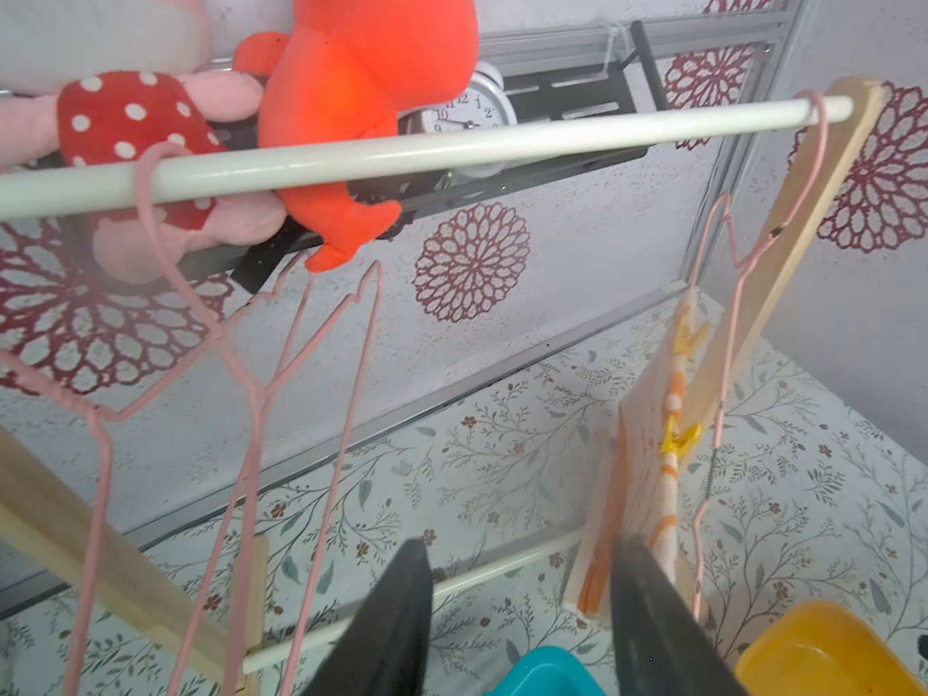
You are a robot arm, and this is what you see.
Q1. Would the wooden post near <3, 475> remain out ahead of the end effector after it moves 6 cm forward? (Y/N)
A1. Y

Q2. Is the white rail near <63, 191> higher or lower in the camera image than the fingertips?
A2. higher

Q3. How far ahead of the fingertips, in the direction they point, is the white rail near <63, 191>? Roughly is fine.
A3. 8 cm

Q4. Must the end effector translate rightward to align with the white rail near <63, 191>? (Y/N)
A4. N

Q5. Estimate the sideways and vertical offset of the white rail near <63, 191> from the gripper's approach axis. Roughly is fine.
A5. 14 cm left; 5 cm up

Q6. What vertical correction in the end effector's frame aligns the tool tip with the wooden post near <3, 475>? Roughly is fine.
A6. 6 cm down

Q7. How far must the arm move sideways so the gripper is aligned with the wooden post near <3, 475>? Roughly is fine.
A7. 22 cm left

